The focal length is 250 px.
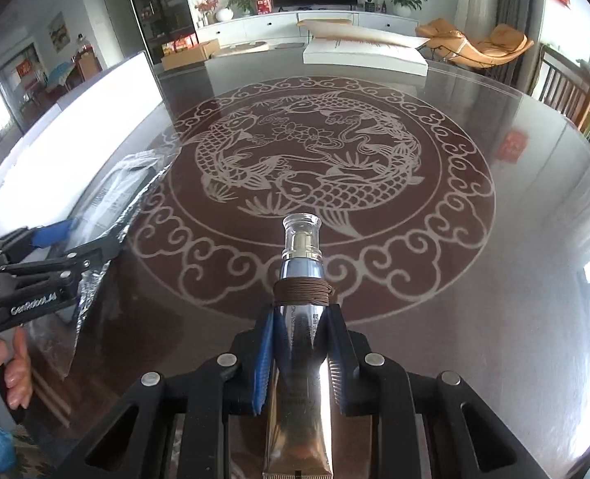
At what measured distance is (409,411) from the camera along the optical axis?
0.051 m

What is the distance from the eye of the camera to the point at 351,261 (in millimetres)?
136

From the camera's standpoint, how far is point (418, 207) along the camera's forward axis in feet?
0.500

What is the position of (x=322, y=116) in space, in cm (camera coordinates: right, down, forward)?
(2.6, -11.8, 22.0)

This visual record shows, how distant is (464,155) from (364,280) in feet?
0.529

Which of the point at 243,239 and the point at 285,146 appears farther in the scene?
the point at 285,146

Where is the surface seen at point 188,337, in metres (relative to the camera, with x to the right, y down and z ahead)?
(-0.057, 0.052, 0.119)

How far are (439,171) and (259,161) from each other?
5.56 inches

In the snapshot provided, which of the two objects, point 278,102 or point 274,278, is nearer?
point 274,278

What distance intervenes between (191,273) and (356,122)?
18.8cm

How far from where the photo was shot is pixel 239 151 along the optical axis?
199 millimetres

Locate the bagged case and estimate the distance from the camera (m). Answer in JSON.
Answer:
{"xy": [117, 195], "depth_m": 0.184}

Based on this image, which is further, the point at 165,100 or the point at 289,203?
the point at 165,100

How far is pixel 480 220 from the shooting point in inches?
5.62

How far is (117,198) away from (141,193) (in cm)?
2.7

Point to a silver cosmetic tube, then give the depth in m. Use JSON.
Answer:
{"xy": [300, 326], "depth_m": 0.101}

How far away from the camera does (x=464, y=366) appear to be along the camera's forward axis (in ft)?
0.314

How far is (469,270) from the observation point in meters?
0.125

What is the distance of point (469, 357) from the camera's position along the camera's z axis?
0.098 meters
